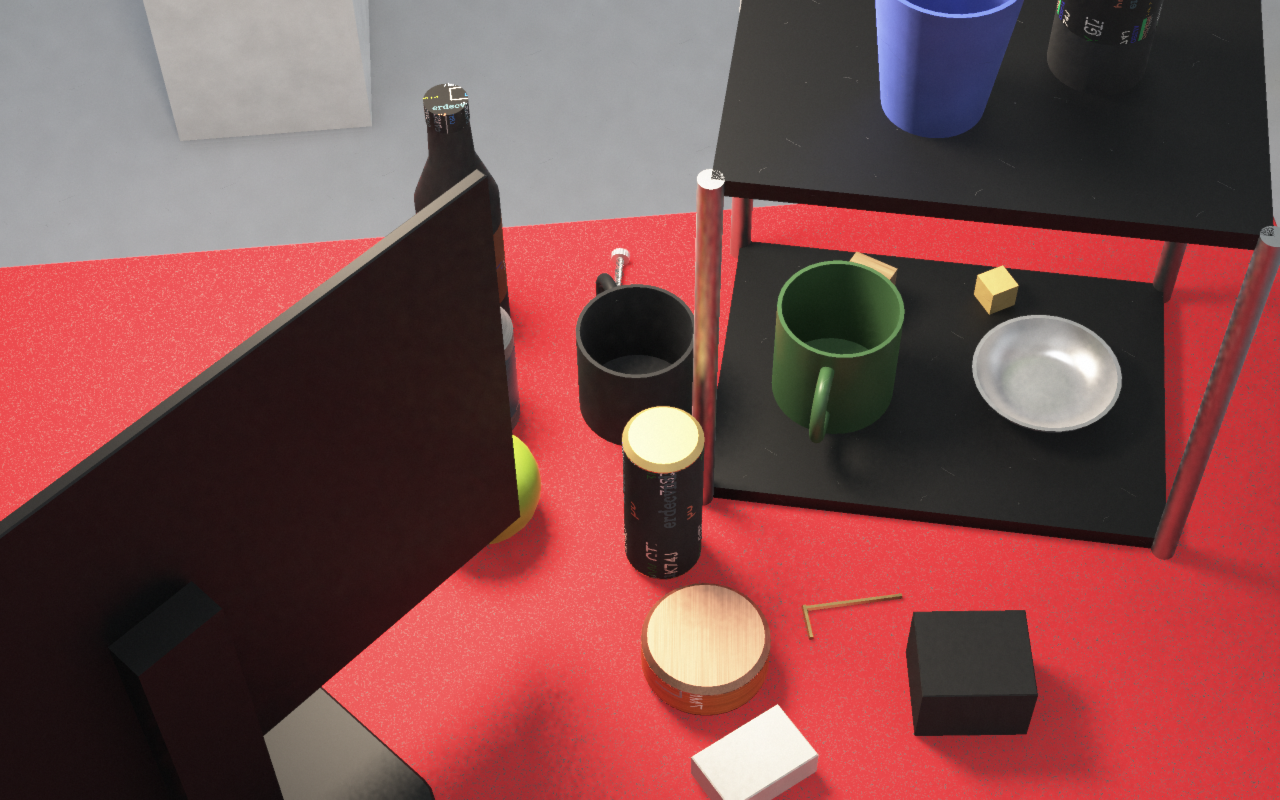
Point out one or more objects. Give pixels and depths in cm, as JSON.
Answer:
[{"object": "bolt", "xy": [619, 261], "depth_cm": 156.1}, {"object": "mug", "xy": [632, 346], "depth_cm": 150.4}]

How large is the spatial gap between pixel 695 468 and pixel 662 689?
5.78 inches

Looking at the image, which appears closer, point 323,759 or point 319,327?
point 319,327

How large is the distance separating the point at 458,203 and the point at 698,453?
0.999ft

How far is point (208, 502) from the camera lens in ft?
3.42

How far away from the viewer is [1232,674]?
134.8 centimetres

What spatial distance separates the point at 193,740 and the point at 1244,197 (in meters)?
0.67

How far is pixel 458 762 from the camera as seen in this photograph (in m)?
1.31

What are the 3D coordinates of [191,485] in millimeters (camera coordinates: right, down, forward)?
(-225, 43, 1023)

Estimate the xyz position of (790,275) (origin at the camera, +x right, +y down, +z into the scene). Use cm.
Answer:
(11.4, -9.5, 154.7)

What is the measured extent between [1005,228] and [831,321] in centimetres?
19.5

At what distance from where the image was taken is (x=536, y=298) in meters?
1.55

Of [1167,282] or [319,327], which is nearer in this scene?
[319,327]

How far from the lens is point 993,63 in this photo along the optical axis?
1.16 metres

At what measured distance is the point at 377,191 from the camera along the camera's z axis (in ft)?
9.48

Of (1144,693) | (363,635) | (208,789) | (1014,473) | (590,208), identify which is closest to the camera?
(208,789)

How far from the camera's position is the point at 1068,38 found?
120.4 centimetres

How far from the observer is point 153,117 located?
2.98 meters
